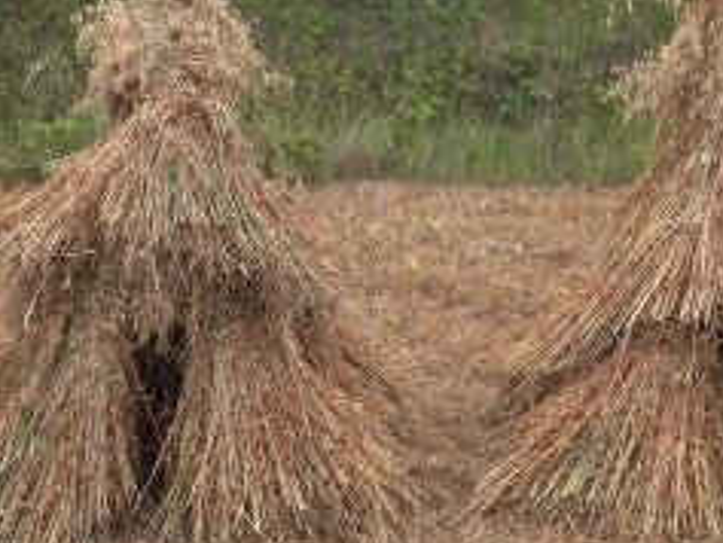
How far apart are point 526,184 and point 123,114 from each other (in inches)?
272

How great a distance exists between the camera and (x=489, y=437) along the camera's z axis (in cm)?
912

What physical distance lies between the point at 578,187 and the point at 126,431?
7447 millimetres

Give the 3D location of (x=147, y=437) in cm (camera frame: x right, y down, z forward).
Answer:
(-80, 63, 803)

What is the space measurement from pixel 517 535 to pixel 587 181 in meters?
7.14

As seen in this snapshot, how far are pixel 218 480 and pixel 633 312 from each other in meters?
1.68

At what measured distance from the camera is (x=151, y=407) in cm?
797

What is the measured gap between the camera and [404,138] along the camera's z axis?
15765mm

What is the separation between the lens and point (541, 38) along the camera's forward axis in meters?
17.4

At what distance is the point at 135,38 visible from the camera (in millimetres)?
7930

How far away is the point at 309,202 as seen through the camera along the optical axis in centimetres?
1363

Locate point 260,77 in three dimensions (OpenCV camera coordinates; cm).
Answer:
(-39, -76, 837)

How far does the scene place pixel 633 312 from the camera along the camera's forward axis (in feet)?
26.5

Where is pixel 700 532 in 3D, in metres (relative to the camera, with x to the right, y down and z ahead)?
(1.20, 0.93, 7.91)

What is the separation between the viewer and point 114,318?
297 inches

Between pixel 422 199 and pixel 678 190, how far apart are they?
5643 millimetres

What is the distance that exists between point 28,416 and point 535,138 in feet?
28.0

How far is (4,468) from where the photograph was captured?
770 cm

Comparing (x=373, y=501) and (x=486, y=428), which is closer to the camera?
(x=373, y=501)
